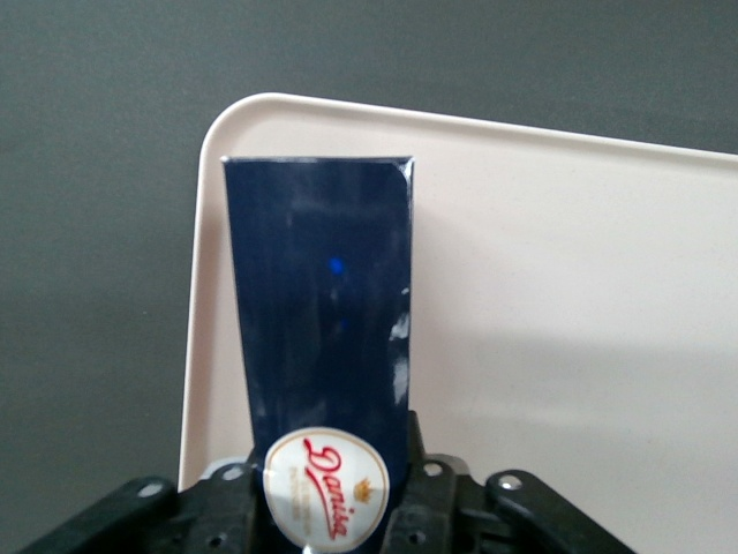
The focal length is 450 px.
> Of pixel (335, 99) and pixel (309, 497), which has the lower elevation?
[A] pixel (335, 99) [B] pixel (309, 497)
A
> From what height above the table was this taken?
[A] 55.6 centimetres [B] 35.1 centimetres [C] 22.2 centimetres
C
